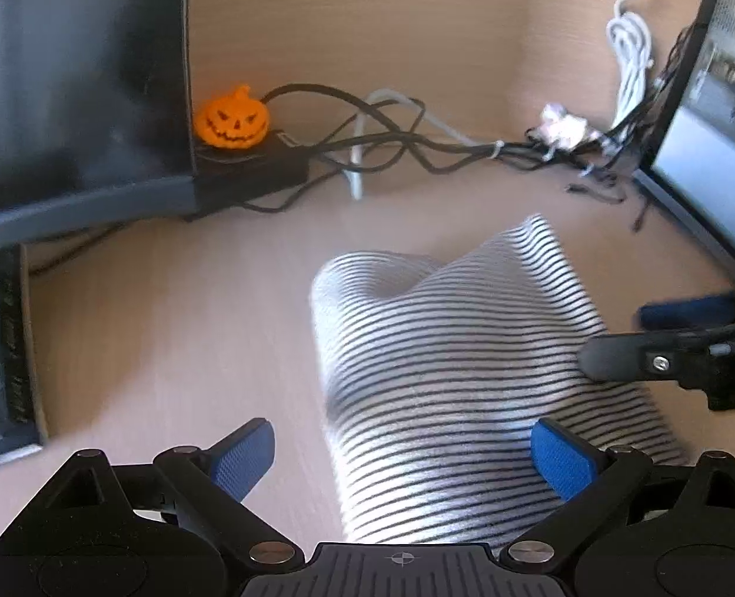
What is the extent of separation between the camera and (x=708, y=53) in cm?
30.8

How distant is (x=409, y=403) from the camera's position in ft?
0.464

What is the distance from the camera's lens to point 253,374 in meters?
0.226

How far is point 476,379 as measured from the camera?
0.485 feet

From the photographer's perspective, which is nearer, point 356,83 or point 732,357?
point 732,357

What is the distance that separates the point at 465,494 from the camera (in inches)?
4.81

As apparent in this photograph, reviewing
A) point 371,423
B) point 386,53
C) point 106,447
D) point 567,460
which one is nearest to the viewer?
point 567,460

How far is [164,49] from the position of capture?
136mm

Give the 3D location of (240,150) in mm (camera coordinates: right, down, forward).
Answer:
(-97, -113, 313)

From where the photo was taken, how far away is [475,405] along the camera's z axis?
0.142 m

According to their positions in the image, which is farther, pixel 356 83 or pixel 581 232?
pixel 581 232

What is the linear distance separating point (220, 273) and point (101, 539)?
0.224 metres

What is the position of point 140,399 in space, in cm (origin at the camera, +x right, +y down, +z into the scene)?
(-11.6, 5.0, 19.9)

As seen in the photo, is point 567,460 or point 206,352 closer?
point 567,460

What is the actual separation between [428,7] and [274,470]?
1.200 ft

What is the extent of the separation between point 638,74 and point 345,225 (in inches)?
14.78

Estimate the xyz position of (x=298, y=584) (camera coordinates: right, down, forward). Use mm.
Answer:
(-10, 40, 52)

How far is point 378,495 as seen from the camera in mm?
127

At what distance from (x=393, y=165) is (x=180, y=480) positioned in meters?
0.361

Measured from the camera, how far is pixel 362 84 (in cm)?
35.9

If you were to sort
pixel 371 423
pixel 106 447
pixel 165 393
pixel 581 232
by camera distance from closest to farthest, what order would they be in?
pixel 371 423
pixel 106 447
pixel 165 393
pixel 581 232

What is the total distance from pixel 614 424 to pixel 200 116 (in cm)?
33.0

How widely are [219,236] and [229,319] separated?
0.071 meters
